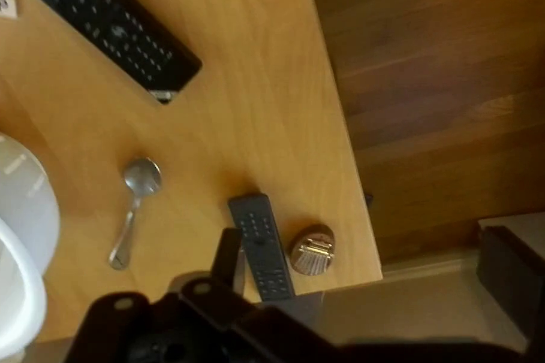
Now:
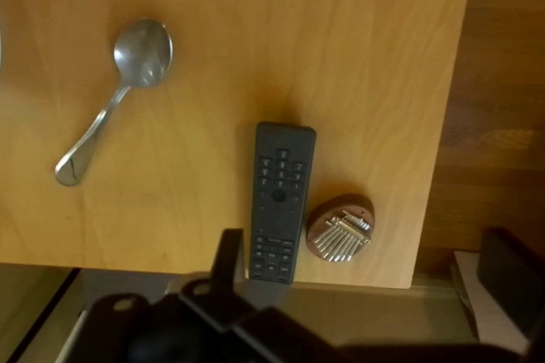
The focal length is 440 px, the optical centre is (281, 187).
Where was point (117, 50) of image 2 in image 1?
[126, 179]
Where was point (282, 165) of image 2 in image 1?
[253, 221]
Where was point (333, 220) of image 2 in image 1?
[302, 247]
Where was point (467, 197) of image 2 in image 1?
[475, 168]
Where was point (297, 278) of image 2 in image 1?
[297, 292]
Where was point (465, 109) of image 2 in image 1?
[445, 93]
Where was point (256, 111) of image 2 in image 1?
[228, 189]
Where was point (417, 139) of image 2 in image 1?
[341, 178]
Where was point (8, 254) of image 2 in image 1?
hidden
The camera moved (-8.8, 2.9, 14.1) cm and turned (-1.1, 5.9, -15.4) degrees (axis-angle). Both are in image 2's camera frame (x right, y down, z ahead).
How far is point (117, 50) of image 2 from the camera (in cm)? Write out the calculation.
Match in image 1: (126, 179)
Lens distortion: small
Without the rotation = (126, 179) rotated by (1.1, -5.9, 15.4) degrees = (83, 121)
Shift in y = 121 - 50 = 71 px
Pixels from centre = 121 - 187 = -66 px
Depth = (focal length · move down - pixels from centre · move ahead) / shift = (440 · 2.9 - (-66) · 14.1) / 71 = (1276 - (-930.6)) / 71 = 2206.6 / 71 = 31.1 cm
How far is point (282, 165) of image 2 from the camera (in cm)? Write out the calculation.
Match in image 1: (253, 221)
Lens distortion: small
Without the rotation = (253, 221) rotated by (1.1, -5.9, 15.4) degrees = (201, 198)
Shift in x = 201 - 282 = -81 px
Pixels from centre = 201 - 281 = -80 px
Depth = (focal length · move right - pixels from centre · move ahead) / shift = (440 · (-8.8) - (-80) · 14.1) / (-81) = (-3872 - (-1128)) / (-81) = -2744 / (-81) = 33.9 cm
